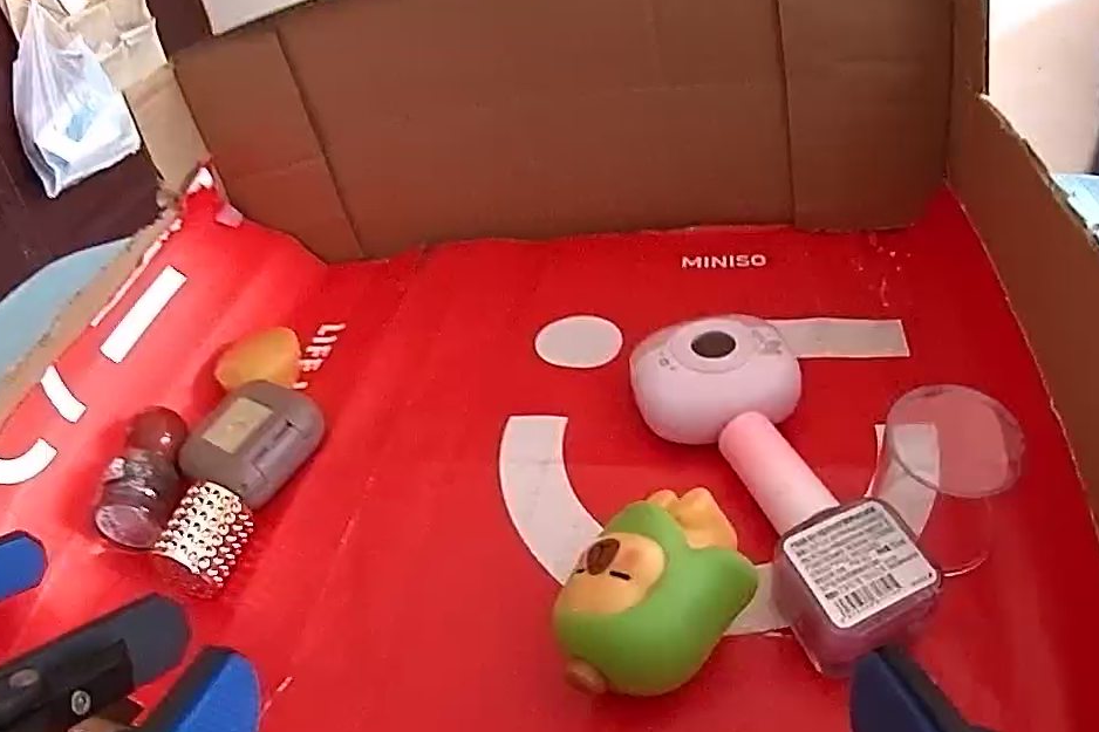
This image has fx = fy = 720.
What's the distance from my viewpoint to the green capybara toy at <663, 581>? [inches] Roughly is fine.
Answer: Approximately 6 in.
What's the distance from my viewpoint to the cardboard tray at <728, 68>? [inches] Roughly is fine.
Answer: Approximately 10 in.
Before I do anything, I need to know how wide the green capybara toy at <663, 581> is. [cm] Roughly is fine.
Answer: 3 cm or so.
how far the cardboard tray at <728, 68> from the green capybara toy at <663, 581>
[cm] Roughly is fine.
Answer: I get 21 cm.
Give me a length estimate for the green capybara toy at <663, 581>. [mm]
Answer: Roughly 50 mm at its longest.
